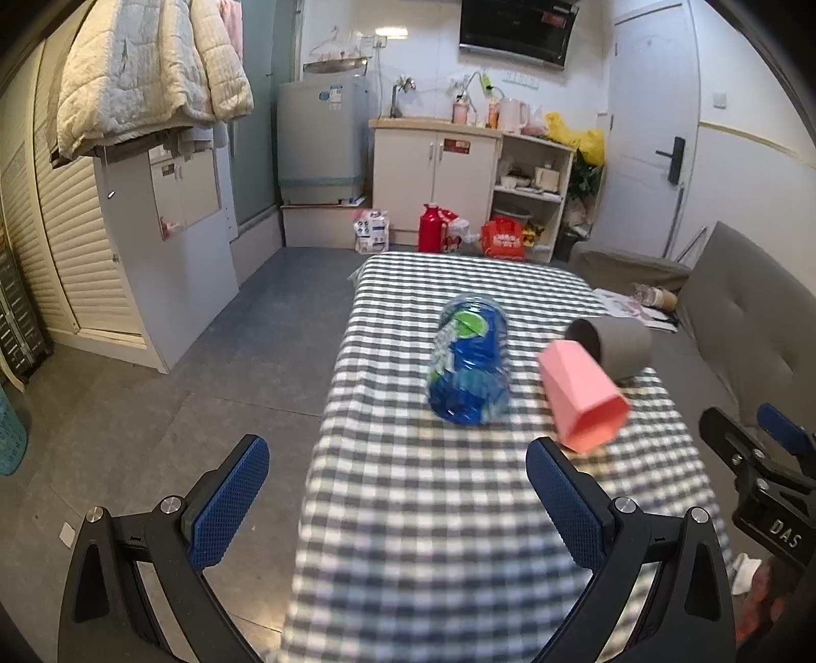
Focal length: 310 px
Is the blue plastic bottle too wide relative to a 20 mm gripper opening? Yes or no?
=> yes
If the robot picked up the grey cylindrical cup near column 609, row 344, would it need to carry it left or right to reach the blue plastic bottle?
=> left
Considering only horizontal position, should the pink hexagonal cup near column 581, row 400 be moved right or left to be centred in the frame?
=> left
